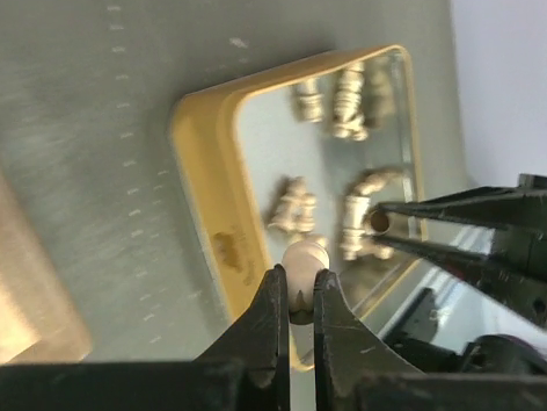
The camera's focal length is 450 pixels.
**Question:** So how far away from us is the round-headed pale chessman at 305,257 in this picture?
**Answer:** ~0.139 meters.

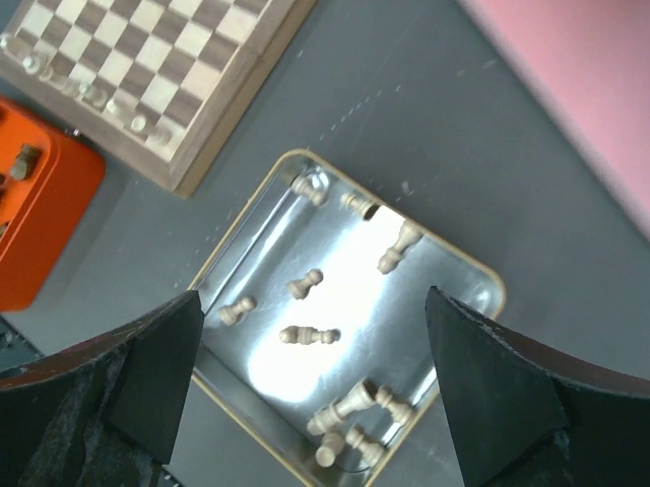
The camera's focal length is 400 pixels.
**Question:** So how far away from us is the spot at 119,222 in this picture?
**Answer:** ~0.385 meters.

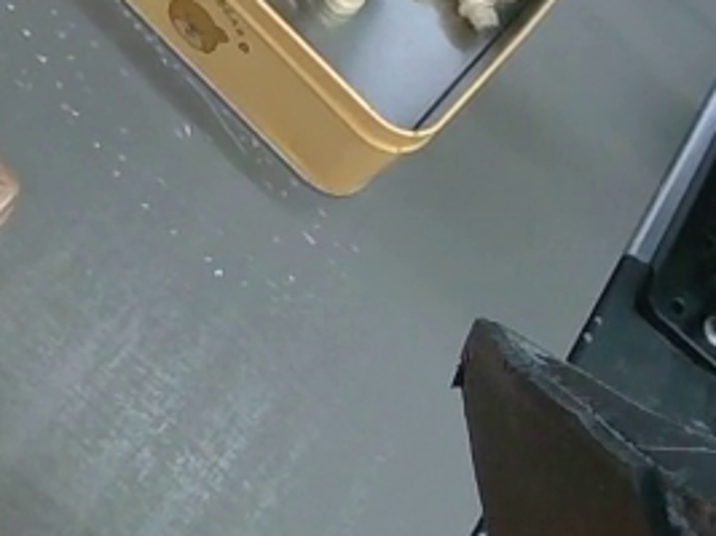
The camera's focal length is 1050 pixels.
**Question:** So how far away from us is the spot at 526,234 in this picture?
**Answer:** ~0.460 meters.

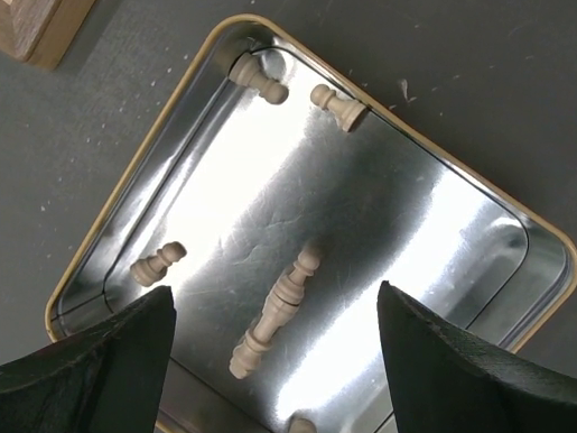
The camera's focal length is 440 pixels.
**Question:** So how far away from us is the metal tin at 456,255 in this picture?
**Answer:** ~0.232 meters.

